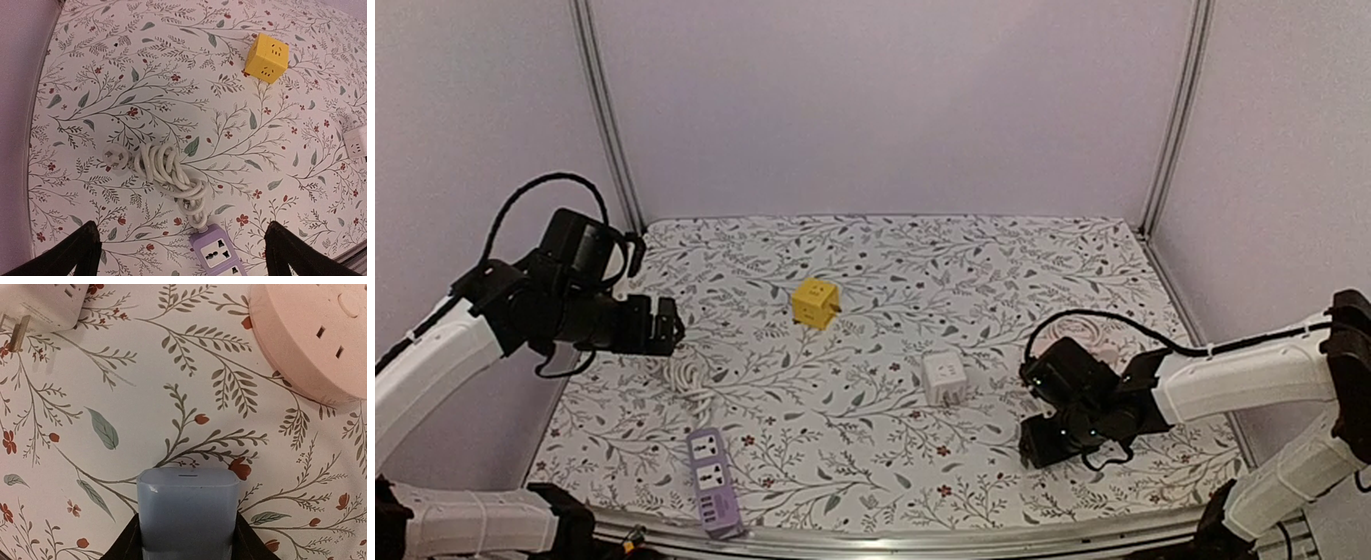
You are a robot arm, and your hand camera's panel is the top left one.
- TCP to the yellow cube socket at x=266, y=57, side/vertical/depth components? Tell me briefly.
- Go 0.133 meters right, 0.083 meters up and 0.239 meters forward.
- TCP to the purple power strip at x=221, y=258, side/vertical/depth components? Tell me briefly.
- Go 0.053 meters right, 0.159 meters down and 0.073 meters forward.
